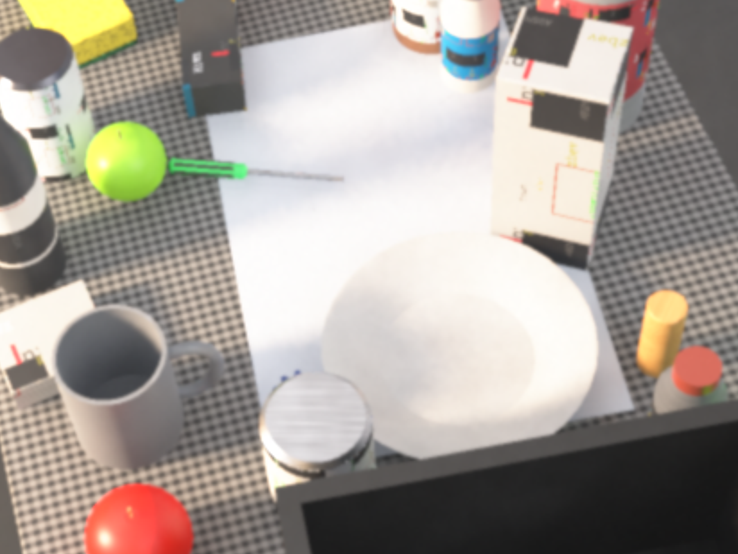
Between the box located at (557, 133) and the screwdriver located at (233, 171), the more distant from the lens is the screwdriver.
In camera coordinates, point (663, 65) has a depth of 138 centimetres.
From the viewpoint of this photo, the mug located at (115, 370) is 122 centimetres away.
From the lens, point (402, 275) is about 126 centimetres away.
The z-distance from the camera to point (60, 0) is 141 centimetres.
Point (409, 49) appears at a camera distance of 140 centimetres.
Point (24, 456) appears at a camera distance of 120 centimetres.
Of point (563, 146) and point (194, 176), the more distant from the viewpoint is point (194, 176).
